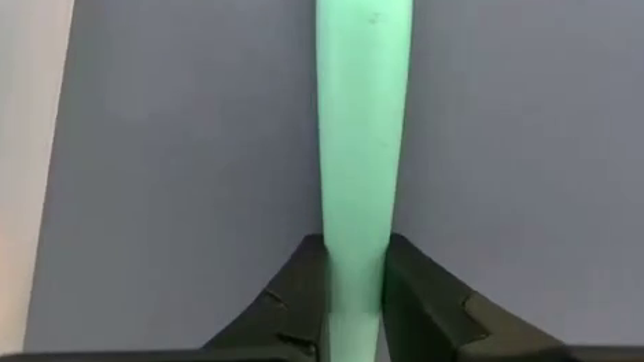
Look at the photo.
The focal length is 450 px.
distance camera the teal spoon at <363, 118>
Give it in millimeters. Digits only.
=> 90
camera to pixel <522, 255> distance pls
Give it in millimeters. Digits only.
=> 110
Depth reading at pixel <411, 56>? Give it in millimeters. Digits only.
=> 102
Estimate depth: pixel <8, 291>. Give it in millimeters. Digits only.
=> 110
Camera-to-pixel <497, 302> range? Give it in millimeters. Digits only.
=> 112
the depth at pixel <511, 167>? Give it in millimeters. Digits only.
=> 106
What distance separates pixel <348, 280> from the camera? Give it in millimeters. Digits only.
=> 97
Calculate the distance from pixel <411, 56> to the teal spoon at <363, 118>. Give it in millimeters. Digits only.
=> 23
